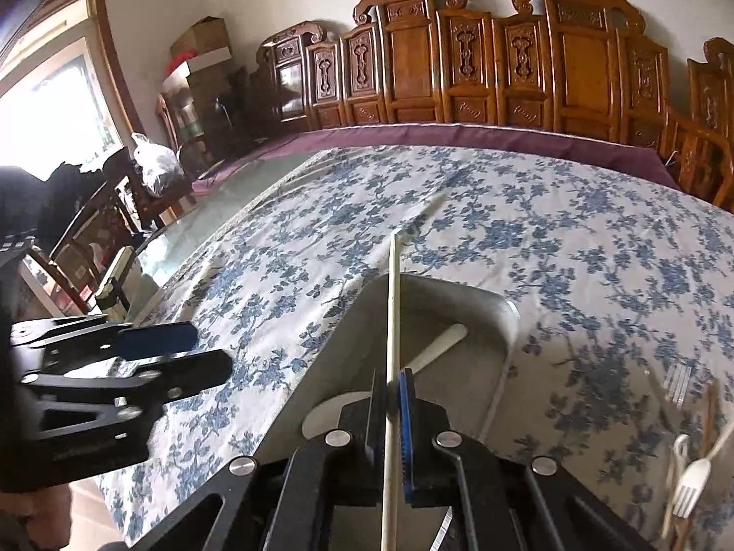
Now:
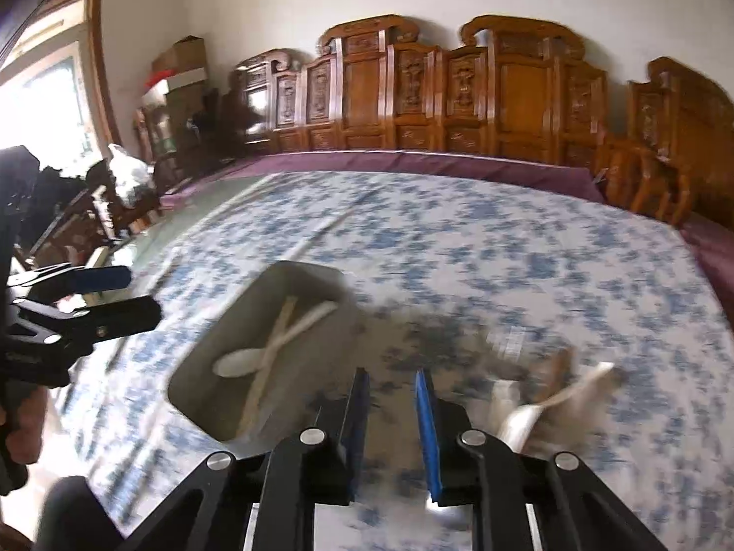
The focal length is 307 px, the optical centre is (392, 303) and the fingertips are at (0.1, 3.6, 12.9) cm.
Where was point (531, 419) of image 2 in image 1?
[705, 479]
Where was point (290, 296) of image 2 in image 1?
[400, 319]
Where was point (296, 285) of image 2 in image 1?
[408, 302]
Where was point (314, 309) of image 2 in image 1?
[439, 336]
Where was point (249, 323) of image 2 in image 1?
[349, 357]
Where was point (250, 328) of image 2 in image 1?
[350, 364]
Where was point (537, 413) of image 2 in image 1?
[707, 470]
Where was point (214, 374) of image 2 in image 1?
[303, 435]
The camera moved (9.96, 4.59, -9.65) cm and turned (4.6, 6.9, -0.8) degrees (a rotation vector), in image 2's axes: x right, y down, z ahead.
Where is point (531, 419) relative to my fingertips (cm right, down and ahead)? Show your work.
Match in image 1: (705, 479)
Lens distortion: too large to triangulate
Depth: about 21.4 cm
Right of the camera: about 11.1 cm
Down from the camera: about 9.2 cm
Offset = (right, down, depth) - fingertips = (11.1, 9.2, 21.4) - (0.1, 3.6, 12.9) = (11.0, 5.6, 8.5) cm
Between the fingers? no
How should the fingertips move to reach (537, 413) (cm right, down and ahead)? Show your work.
Match in image 1: (707, 470)
Lens distortion: too large to triangulate
Depth: about 22.0 cm
Right of the camera: about 11.9 cm
Down from the camera: about 9.0 cm
Offset = (right, down, depth) - fingertips = (11.9, 9.0, 22.0) - (0.1, 3.6, 12.9) = (11.8, 5.4, 9.1) cm
Between the fingers? no
